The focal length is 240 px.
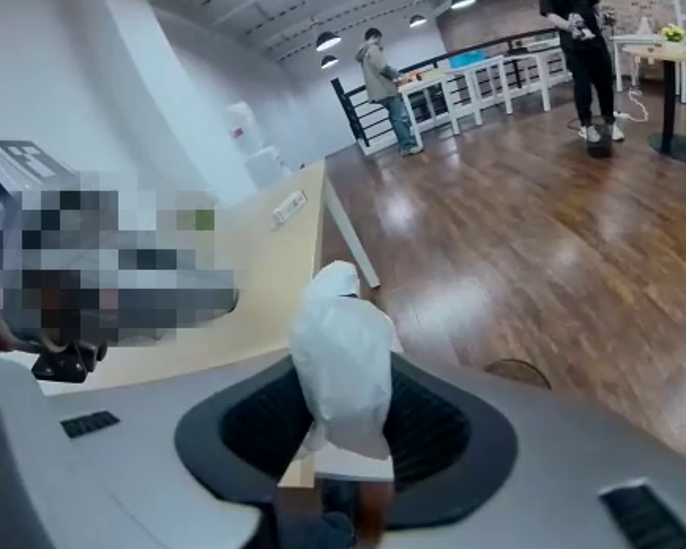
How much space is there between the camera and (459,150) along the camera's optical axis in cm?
206.4

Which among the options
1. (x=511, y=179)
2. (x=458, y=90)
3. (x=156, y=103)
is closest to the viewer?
(x=156, y=103)

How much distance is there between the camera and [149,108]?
929 mm

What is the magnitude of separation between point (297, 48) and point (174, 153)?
4993 millimetres

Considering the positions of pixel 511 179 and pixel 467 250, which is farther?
pixel 511 179

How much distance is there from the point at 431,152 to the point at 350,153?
1835mm

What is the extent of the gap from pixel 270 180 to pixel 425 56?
5483mm

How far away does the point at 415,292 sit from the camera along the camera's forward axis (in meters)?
1.195

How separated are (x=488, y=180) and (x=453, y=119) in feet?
4.769

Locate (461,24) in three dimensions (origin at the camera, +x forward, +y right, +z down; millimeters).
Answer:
(3269, 2762, -5711)

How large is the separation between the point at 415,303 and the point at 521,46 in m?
3.536

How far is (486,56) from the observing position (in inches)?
73.10

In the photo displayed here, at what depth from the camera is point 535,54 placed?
1445mm

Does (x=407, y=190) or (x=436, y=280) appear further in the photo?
(x=407, y=190)

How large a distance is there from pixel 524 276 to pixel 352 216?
147.8 cm

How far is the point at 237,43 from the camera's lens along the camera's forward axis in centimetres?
289.4

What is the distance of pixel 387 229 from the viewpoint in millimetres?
1700

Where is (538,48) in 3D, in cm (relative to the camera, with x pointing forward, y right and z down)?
(141.2, 222.6, -245.3)

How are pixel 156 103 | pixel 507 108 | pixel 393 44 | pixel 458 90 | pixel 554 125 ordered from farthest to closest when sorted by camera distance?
pixel 393 44 > pixel 458 90 > pixel 507 108 > pixel 554 125 > pixel 156 103

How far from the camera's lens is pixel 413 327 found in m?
1.069

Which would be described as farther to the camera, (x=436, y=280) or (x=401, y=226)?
(x=401, y=226)

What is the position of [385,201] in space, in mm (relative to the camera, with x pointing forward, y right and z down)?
(2017, 381, -651)

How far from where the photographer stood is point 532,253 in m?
0.976
